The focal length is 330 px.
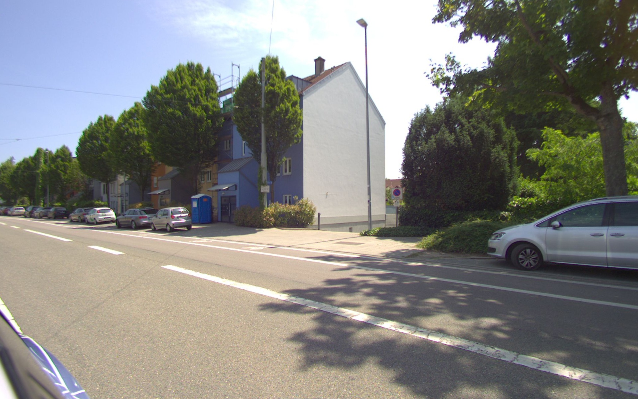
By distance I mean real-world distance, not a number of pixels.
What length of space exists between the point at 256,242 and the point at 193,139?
15.1 m

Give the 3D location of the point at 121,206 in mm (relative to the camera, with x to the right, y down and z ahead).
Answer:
(-24108, 948, 41484)

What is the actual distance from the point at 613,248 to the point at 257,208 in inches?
704

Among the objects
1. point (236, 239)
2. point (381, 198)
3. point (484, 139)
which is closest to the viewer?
point (484, 139)

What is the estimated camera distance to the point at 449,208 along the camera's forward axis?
18.3 meters

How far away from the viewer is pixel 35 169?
198ft

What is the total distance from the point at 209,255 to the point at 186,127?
752 inches

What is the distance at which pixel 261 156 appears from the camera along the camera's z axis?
21.2m

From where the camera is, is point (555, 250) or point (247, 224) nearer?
point (555, 250)

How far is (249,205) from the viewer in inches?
1003

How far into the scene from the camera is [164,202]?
34.3 m

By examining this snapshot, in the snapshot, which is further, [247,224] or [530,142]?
[530,142]

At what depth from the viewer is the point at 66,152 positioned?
2193 inches

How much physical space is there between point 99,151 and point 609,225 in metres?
47.9

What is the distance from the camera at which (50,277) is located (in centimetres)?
685

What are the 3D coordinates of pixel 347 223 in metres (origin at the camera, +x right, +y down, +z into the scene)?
(2.76, 2.04, 27.68)

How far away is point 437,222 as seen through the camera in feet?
51.3

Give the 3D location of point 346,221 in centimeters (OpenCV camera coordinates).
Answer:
(274, 186, 2765)

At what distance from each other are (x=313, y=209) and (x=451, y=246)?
541 inches

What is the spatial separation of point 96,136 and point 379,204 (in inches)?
1401

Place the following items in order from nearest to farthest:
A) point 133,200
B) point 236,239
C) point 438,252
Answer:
1. point 438,252
2. point 236,239
3. point 133,200

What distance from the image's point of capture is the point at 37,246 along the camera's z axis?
1233 cm

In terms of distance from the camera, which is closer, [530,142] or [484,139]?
[484,139]
